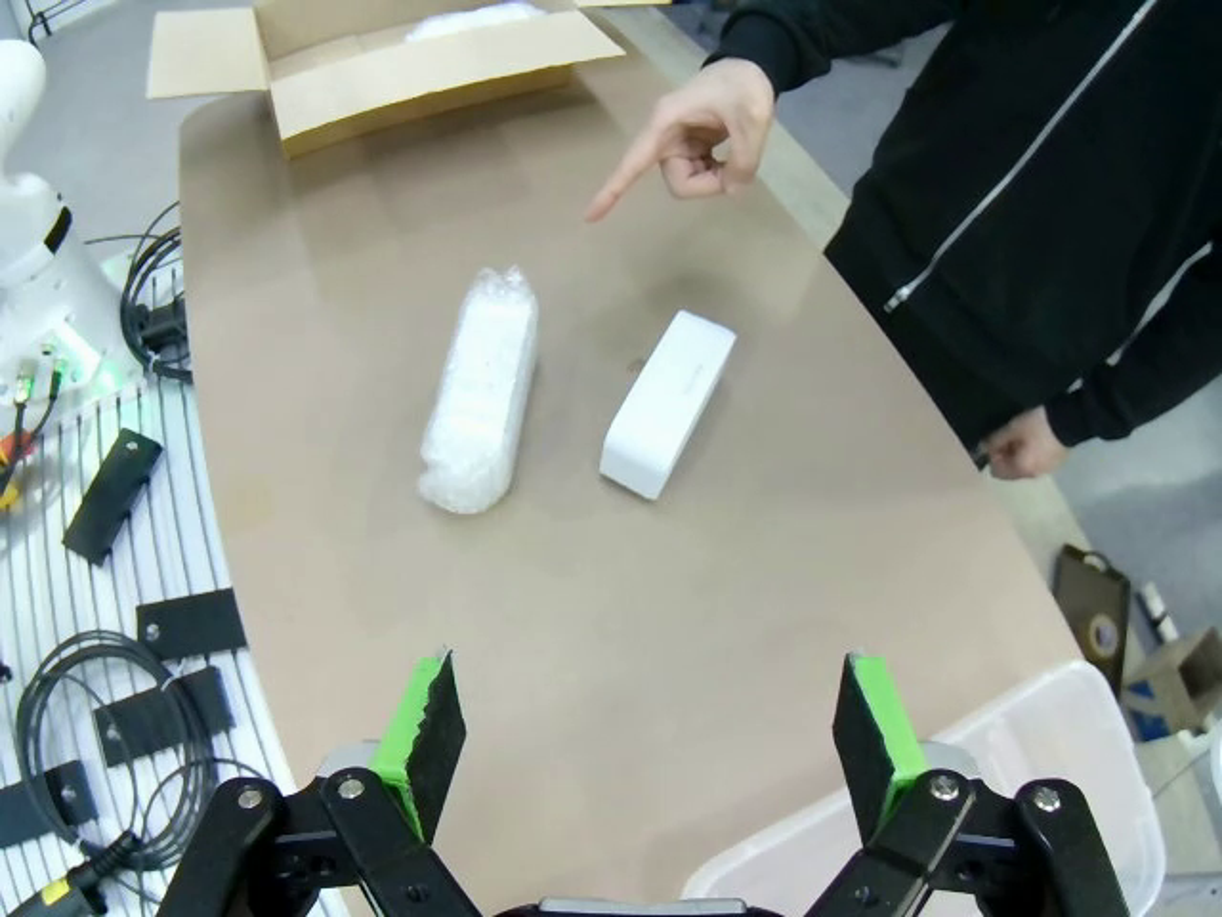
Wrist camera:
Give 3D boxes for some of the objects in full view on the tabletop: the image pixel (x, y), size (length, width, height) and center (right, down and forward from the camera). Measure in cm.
1. bubble wrapped package: [470, 444], [17.8, 5.9, 7.9], [-8.7, -4.0, 49.6] cm
2. white box: [648, 434], [13.0, 5.1, 7.2], [4.0, -3.2, 50.9] cm

